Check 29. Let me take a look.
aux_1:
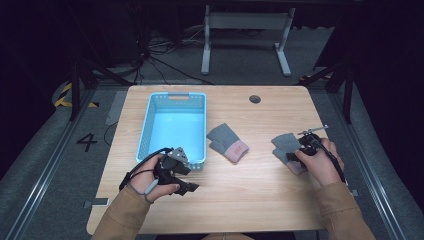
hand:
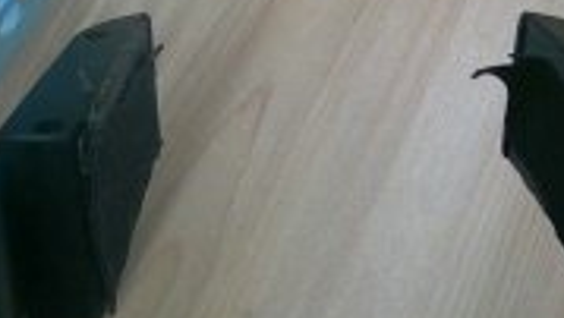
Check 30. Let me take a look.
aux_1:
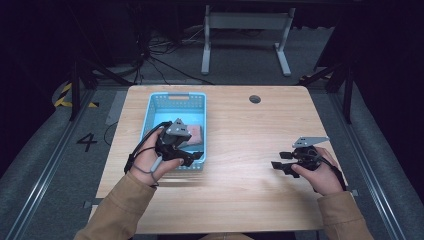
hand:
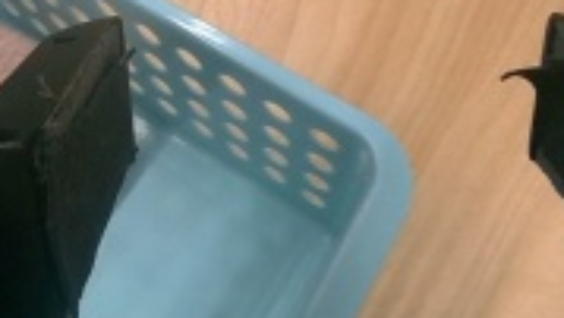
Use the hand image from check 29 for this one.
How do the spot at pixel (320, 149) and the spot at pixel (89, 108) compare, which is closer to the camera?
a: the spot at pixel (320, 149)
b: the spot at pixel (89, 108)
b
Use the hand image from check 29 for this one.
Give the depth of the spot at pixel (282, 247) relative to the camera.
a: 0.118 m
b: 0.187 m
b
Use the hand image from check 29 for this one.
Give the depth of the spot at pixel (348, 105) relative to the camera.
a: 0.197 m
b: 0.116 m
a
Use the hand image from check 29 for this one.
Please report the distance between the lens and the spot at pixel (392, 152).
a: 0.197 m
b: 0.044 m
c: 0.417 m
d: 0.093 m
a
